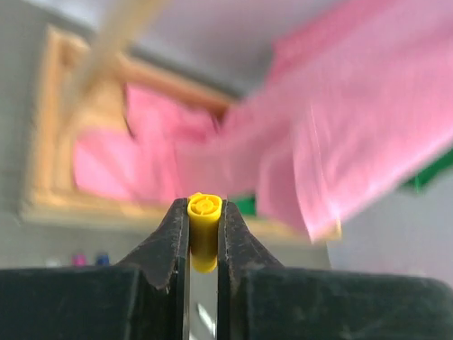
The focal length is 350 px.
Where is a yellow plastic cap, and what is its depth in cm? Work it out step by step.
Location: (204, 206)
Opposite edges: (199, 270), (205, 194)
Size in pixels = sqrt((205 - 199)^2 + (270 - 194)^2) = 76 px
Actual size ≈ 2.9 cm
Depth = focal length * actual size / size in pixels = 350 * 2.9 / 76 = 13.4 cm
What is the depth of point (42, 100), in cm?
39.5
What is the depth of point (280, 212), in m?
0.282
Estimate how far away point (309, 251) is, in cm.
68.5
